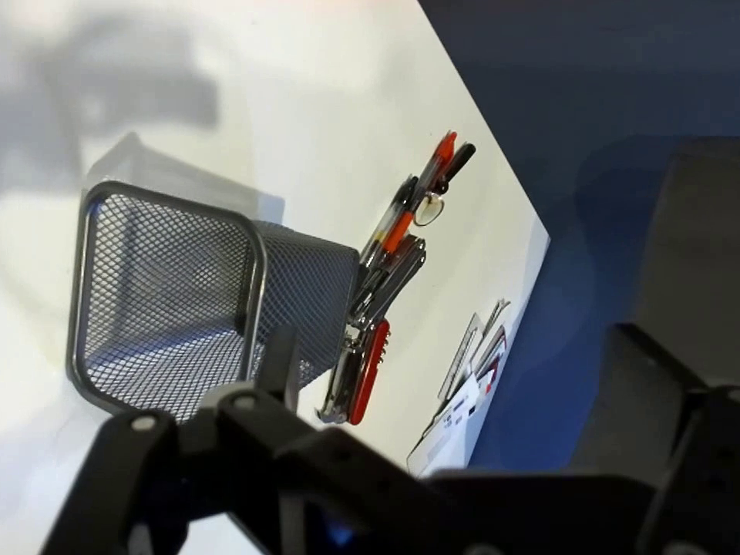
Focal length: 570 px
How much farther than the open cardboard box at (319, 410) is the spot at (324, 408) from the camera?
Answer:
not in frame
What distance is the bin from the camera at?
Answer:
29.0 centimetres
